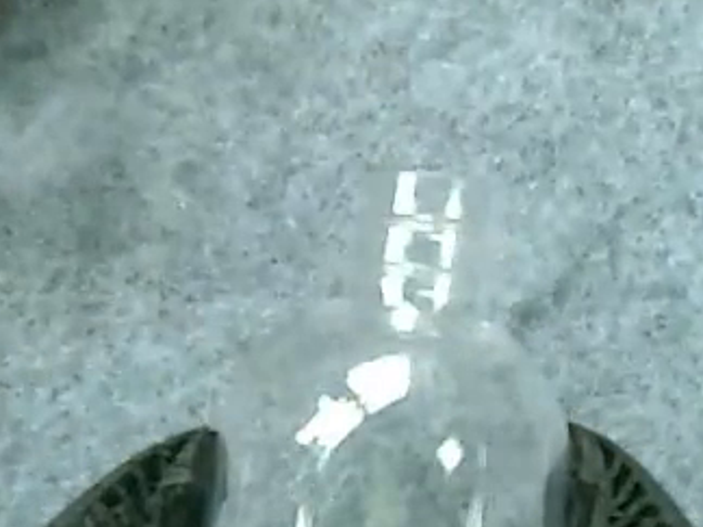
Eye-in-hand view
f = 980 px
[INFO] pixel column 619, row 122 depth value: 15.5 centimeters
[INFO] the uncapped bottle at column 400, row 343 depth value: 13.5 centimeters
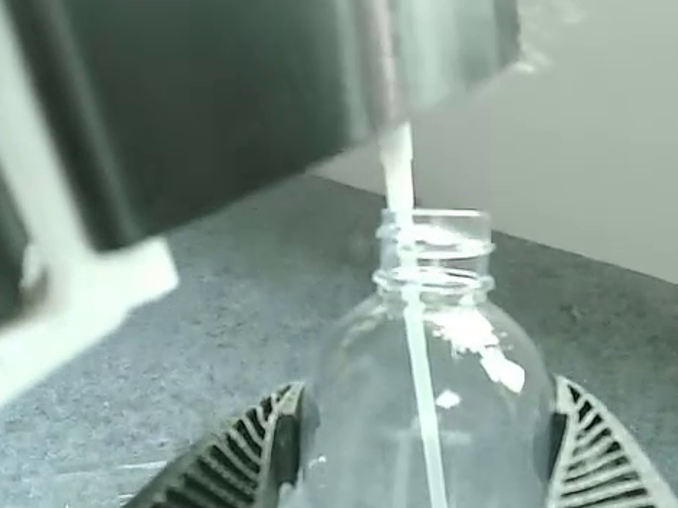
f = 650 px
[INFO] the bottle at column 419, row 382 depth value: 10.2 centimeters
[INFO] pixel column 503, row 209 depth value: 49.8 centimeters
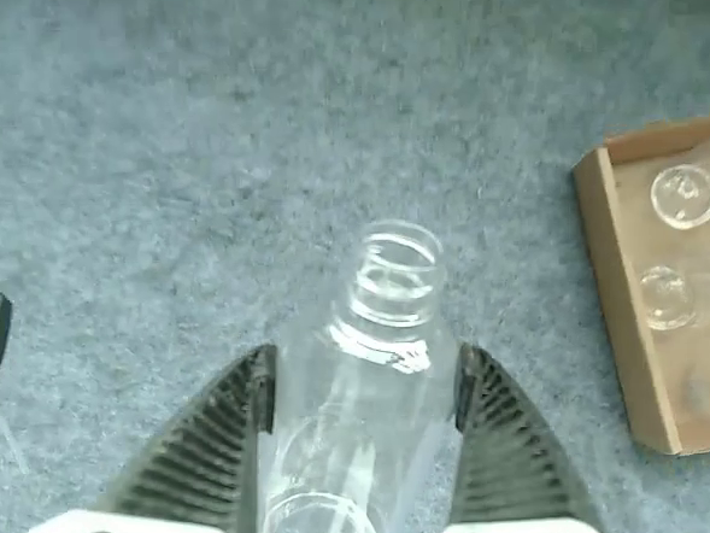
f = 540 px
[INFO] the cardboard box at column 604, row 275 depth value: 28.5 centimeters
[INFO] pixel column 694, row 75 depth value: 30.6 centimeters
